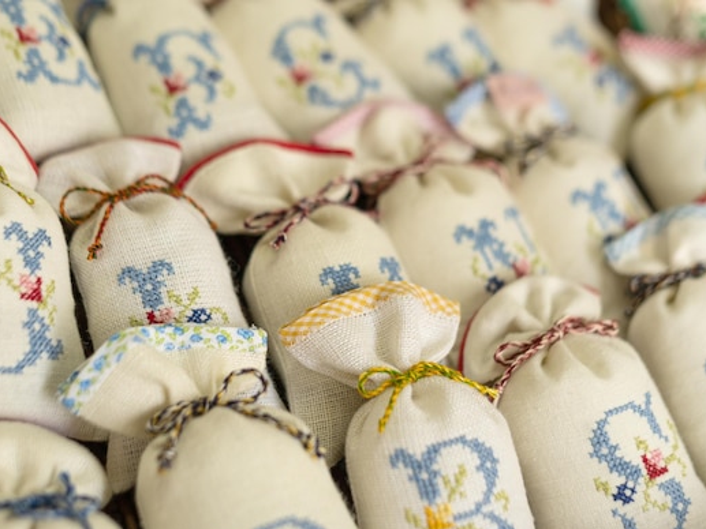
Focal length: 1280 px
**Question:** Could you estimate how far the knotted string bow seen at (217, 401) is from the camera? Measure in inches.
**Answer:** 15.2 inches

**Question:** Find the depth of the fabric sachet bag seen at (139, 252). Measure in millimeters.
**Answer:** 420 millimeters

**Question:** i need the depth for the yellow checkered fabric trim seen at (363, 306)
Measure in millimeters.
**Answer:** 412 millimeters

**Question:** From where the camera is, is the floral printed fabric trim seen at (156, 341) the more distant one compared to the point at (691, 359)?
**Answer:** nope

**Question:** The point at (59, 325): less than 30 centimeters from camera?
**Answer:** nope

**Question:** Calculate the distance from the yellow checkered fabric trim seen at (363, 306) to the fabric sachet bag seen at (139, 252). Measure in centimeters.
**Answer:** 7.6 centimeters

